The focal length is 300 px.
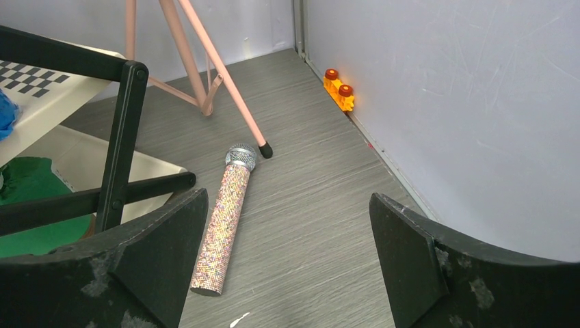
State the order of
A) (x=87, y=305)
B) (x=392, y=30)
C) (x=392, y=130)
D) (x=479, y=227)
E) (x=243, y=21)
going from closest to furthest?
(x=87, y=305), (x=479, y=227), (x=392, y=30), (x=392, y=130), (x=243, y=21)

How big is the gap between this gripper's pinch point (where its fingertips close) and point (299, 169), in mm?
345

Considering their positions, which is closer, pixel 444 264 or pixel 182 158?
pixel 444 264

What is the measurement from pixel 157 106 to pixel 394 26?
1.600 feet

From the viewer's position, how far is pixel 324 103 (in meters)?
0.60

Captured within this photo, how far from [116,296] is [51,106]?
10.88 inches

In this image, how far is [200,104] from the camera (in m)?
0.55

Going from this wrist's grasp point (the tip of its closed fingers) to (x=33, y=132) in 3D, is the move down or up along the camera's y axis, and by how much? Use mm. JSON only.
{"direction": "up", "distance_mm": 46}

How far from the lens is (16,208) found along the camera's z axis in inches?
9.65

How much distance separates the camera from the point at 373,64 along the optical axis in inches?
20.00

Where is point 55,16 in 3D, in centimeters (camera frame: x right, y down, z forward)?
(-45.4, -28.6, 56.1)

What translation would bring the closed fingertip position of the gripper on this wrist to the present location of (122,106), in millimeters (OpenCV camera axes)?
(-177, -78, 162)

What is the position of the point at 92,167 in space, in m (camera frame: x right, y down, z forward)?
(-0.337, 0.004, 0.495)

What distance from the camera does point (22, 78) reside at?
297 mm

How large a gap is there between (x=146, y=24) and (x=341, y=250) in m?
0.60

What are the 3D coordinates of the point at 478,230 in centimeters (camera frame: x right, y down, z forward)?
(25.0, 8.8, 39.3)

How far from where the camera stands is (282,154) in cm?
52.0

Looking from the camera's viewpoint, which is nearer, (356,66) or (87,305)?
(87,305)

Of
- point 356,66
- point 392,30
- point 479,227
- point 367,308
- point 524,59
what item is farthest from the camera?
point 356,66

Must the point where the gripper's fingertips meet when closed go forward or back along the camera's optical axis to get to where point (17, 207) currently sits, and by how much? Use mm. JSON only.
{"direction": "forward", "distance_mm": 97}

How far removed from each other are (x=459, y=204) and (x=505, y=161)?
0.352ft

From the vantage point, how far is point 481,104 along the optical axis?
0.33 meters

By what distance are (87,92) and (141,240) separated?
0.28m

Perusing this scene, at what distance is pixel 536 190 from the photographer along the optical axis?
0.986 feet

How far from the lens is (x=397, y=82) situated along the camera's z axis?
18.14 inches

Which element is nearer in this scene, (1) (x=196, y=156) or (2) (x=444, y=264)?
(2) (x=444, y=264)

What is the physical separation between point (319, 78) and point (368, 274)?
0.49 m
